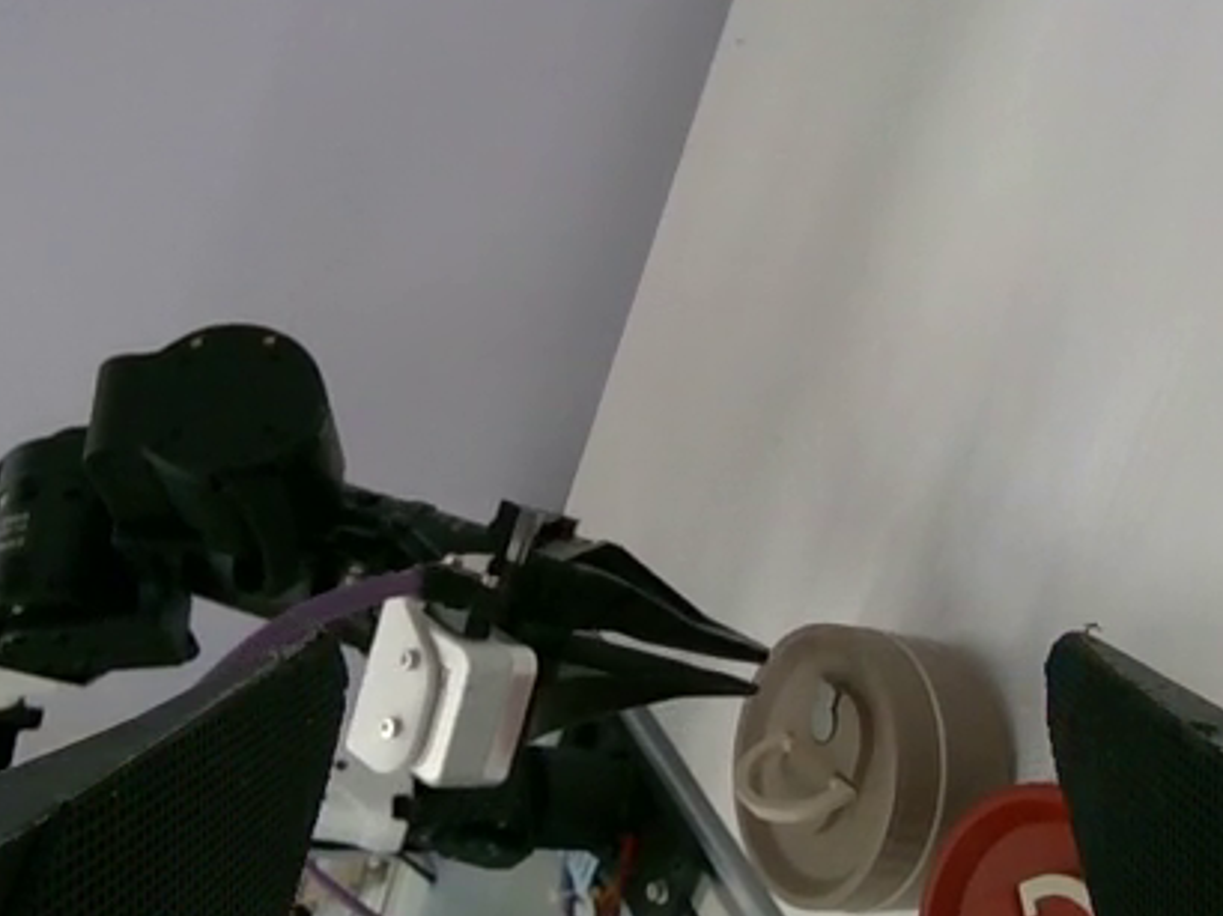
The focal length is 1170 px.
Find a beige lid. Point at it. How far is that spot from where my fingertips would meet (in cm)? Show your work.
Where the fingertips would meet: at (686, 649), depth: about 14.9 cm
Beige lid: at (872, 735), depth: about 45.3 cm
Ahead = object depth - fingertip depth = 45.3 - 14.9 = 30.4 cm
Right of the fingertips: about 6.4 cm
Down from the fingertips: about 7.5 cm
Straight-line distance = sqrt(ahead^2 + right^2 + down^2) = sqrt(30.4^2 + 6.4^2 + 7.5^2) = 32.0 cm
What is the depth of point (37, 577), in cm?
37.0
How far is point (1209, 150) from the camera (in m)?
0.431
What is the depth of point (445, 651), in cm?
32.6
